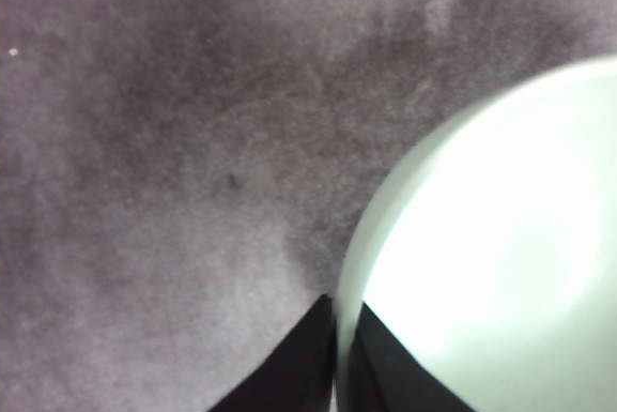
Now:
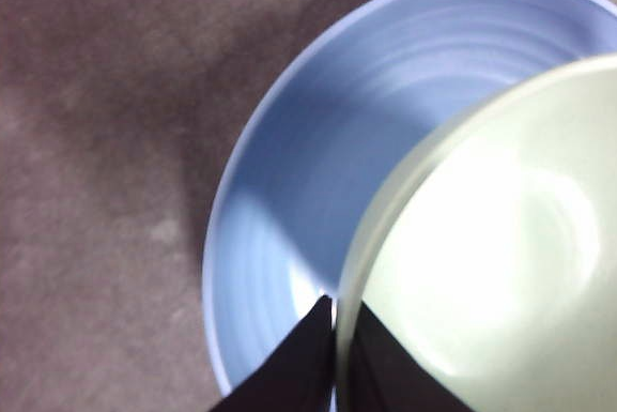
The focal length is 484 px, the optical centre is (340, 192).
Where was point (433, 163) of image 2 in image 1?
moved
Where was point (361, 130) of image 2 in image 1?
out of view
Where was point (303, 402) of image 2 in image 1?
on the gripper
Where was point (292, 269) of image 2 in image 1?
out of view
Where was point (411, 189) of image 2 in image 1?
moved
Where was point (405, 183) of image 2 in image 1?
moved
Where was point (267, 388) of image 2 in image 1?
on the gripper
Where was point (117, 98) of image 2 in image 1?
out of view
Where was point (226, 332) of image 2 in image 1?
out of view
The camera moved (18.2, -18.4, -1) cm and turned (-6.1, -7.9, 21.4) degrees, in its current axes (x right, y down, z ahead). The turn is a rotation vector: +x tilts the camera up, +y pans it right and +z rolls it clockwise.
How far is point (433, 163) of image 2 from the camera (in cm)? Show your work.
In image 1: it moved, so can't triangulate
Depth by eye ≈ 9.6 cm
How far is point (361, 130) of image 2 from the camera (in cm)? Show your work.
In image 1: out of view, so can't triangulate
Depth by eye ≈ 17.7 cm
